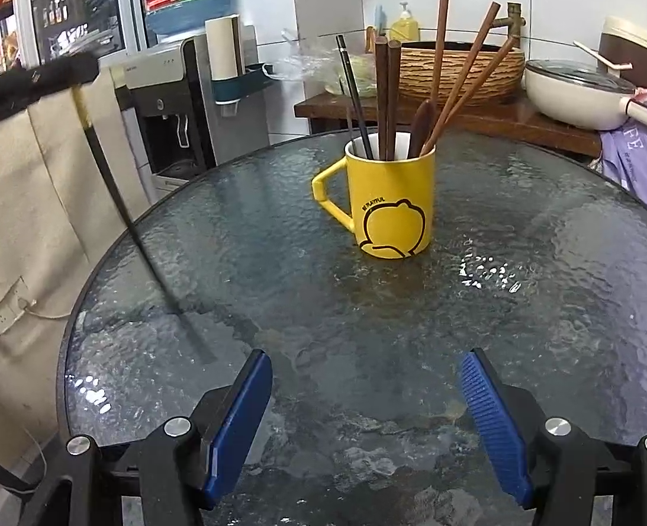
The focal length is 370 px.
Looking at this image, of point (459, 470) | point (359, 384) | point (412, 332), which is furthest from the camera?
point (412, 332)

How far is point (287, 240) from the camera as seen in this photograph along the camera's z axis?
416 millimetres

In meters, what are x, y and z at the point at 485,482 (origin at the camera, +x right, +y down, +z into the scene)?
(0.095, 0.135, 0.177)

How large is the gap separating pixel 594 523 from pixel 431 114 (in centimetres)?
31.9

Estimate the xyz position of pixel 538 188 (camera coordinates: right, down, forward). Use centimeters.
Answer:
(30.1, -10.6, 44.2)

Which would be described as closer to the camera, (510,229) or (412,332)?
(412,332)

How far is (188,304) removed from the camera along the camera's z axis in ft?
1.148

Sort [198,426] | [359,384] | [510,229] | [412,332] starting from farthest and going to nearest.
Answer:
[510,229], [412,332], [359,384], [198,426]

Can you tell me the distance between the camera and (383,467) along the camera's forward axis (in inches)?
7.87

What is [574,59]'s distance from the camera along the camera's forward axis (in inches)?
32.00

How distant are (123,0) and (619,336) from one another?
1.440 m

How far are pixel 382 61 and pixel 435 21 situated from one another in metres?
1.115

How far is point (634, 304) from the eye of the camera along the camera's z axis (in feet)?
0.834

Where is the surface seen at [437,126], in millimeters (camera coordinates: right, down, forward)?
(99, -122, 297)

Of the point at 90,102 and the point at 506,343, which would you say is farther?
the point at 90,102

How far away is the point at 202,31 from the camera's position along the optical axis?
799 millimetres

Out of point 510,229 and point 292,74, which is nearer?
point 510,229

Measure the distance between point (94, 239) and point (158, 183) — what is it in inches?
11.34

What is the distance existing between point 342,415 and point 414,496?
0.248 ft

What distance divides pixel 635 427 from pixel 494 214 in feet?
0.981

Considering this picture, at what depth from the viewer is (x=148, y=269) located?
1.336 feet

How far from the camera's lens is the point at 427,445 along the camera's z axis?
8.12 inches

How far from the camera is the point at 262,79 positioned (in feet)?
2.977
